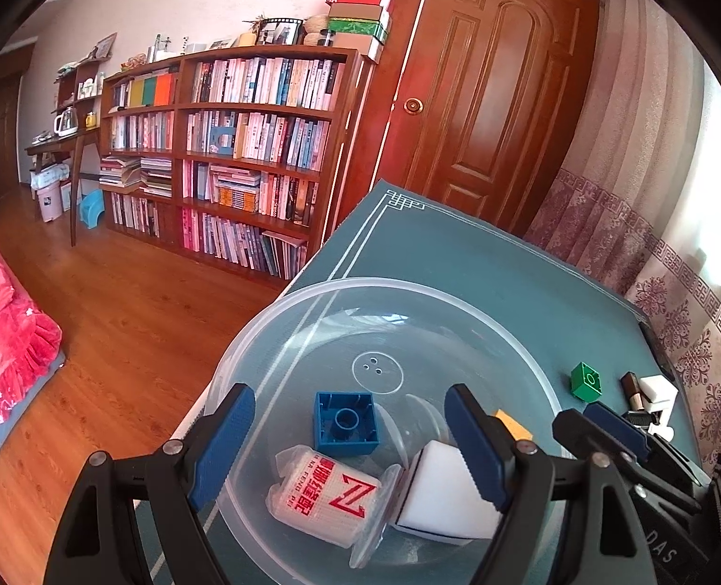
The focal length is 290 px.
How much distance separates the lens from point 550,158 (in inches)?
36.24

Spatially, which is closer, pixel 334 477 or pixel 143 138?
pixel 334 477

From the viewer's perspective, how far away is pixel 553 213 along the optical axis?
77.1 cm

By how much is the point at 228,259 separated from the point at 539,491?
1.547 m

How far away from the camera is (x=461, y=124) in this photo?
95.6 centimetres

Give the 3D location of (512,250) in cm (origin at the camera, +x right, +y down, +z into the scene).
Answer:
(27.0, -7.7, 46.2)

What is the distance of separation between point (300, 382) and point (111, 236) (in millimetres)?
2055

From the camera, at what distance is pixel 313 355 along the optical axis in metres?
0.193

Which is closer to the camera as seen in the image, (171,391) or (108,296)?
(171,391)

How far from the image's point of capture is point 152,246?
138.5 centimetres

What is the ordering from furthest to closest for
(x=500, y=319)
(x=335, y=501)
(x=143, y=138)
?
(x=143, y=138) > (x=500, y=319) > (x=335, y=501)

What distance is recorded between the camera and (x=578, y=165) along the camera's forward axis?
64.7cm

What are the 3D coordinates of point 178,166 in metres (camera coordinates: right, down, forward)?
(-0.883, -0.641, 1.131)

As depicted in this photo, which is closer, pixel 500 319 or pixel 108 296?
pixel 500 319

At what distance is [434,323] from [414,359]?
35mm

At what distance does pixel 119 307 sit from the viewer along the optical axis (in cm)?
99.1

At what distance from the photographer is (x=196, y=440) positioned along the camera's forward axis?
6.8 cm

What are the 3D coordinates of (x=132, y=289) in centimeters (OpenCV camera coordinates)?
(-110.4, -3.3, 109.5)

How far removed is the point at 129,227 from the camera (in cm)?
142.3

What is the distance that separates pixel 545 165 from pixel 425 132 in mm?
520

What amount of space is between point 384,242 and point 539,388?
24.2 cm

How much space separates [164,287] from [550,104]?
1.901m

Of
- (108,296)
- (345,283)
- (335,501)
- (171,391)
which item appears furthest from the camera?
(108,296)
